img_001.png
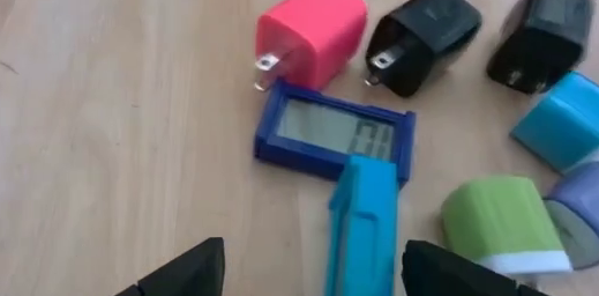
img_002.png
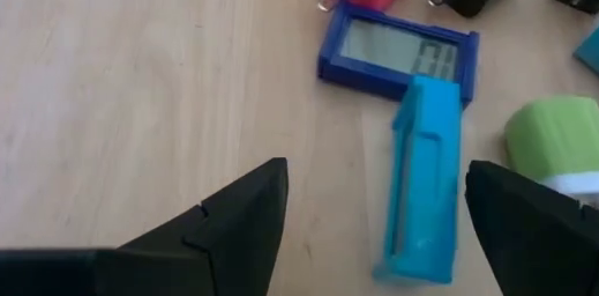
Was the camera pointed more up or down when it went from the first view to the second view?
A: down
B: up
A: down

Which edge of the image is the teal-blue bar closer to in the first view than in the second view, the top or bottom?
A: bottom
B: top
A: bottom

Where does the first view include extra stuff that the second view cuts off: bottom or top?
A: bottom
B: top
B: top

